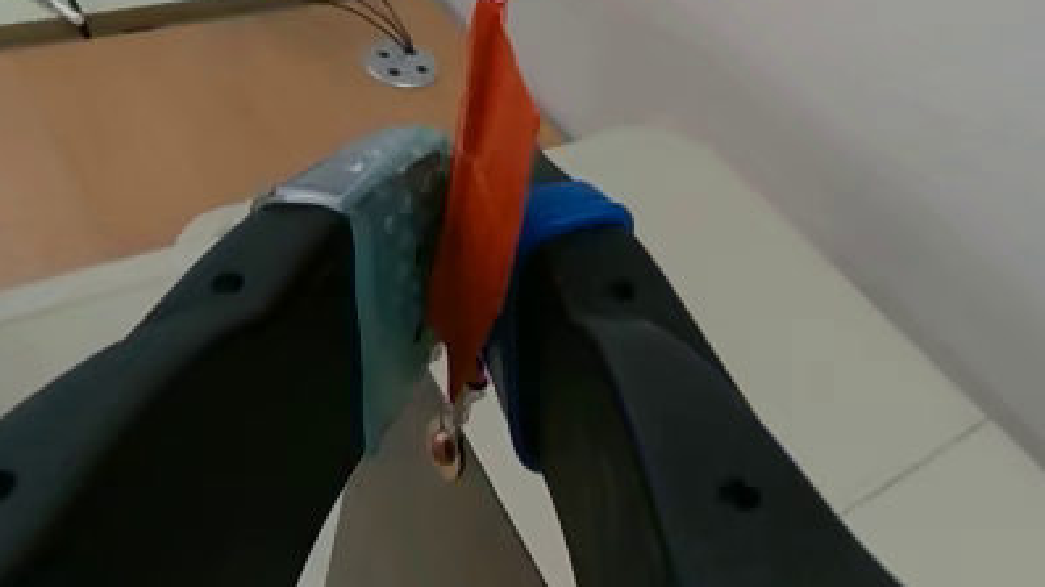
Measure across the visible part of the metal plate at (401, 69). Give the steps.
Physical size ≈ 7.4 cm
Opposite edges: (364, 60), (436, 73)
Apparent size = √((436 - 364)² + (73 - 60)²) = 73 px
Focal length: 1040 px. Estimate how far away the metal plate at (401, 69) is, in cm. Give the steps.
Distance = focal length × physical size / apparent size = 1040 × 7.4 / 73 = 105.4 cm
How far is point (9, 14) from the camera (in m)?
0.944
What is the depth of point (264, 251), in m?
0.096
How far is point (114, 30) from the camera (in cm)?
99.2
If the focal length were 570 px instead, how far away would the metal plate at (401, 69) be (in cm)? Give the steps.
Distance = focal length × physical size / apparent size = 570 × 7.4 / 73 = 57.8 cm
